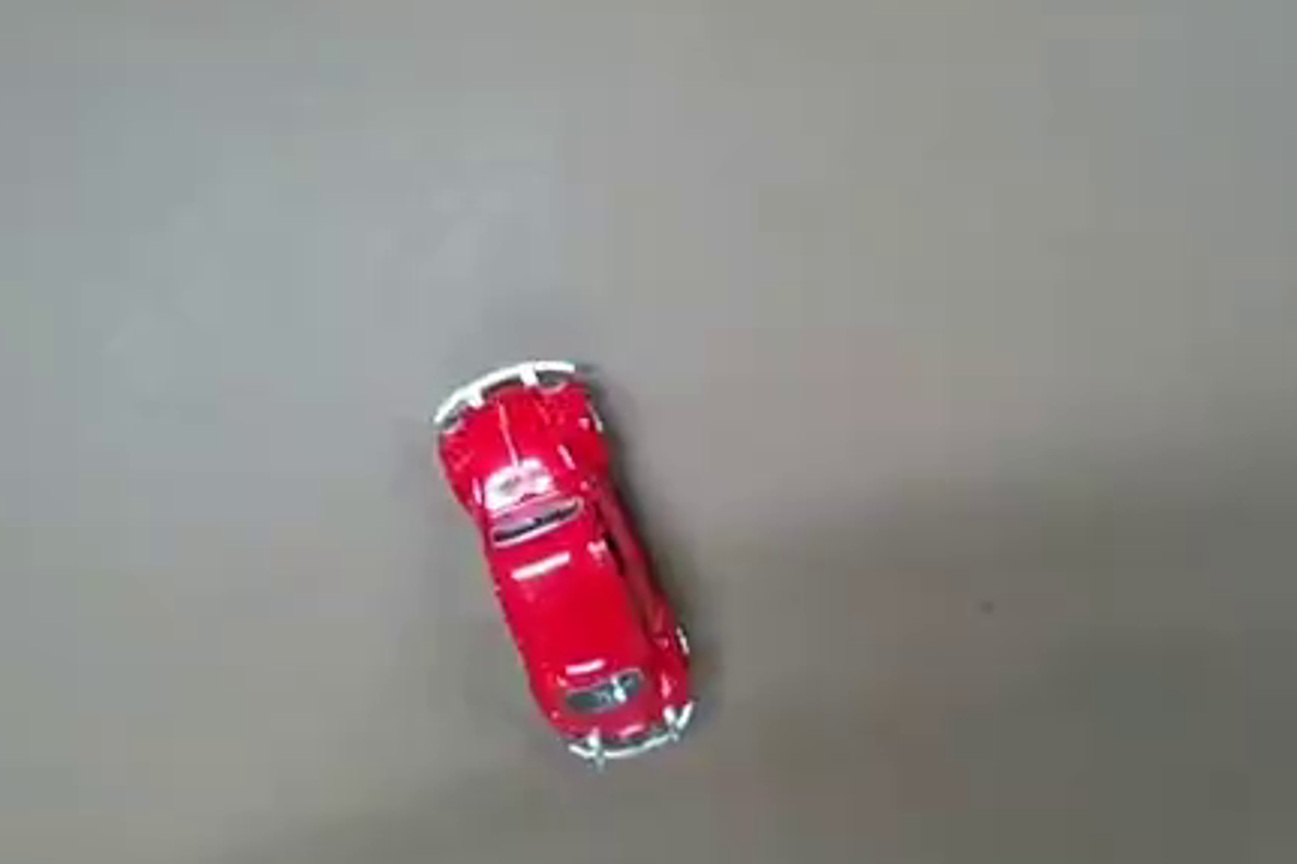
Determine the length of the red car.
roughly 11.8 centimeters
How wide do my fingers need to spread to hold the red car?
roughly 4.1 centimeters
